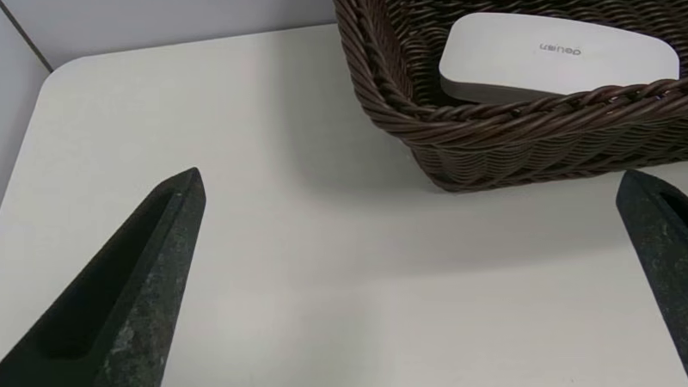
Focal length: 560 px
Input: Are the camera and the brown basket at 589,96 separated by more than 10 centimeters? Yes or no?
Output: Yes
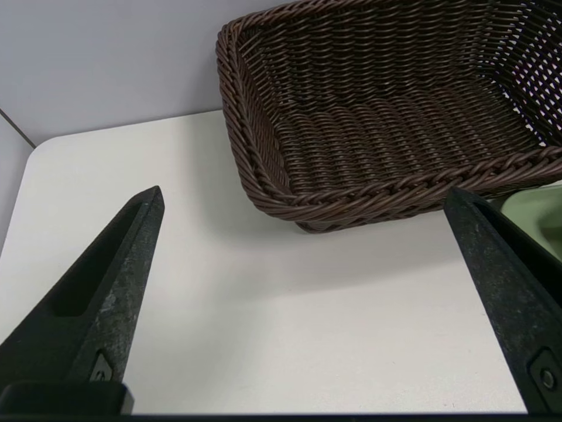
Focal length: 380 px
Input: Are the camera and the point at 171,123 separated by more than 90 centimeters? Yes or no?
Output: No
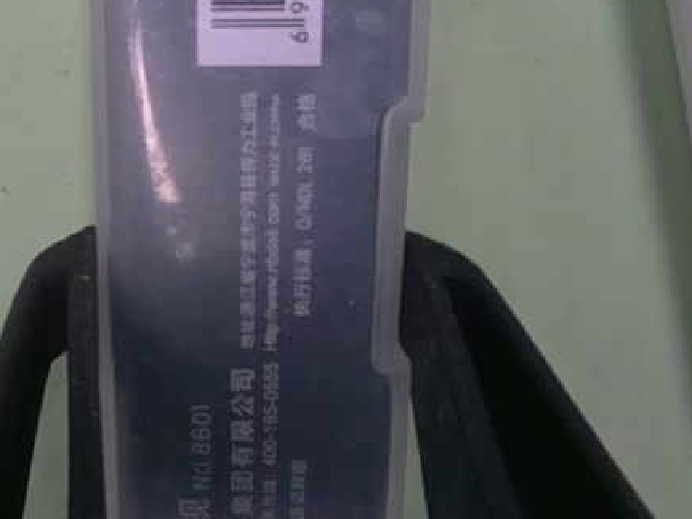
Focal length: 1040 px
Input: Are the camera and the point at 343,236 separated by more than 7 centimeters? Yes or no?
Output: Yes
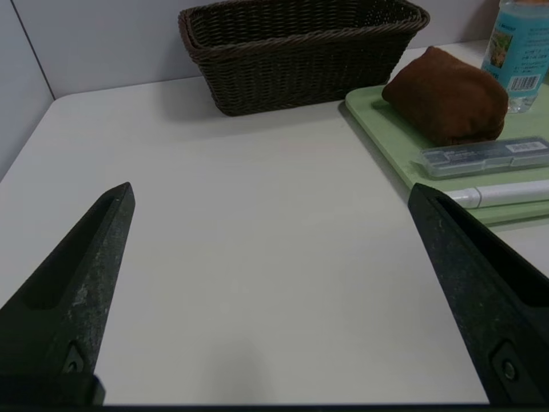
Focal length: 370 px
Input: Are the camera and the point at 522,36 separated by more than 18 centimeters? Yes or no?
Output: Yes
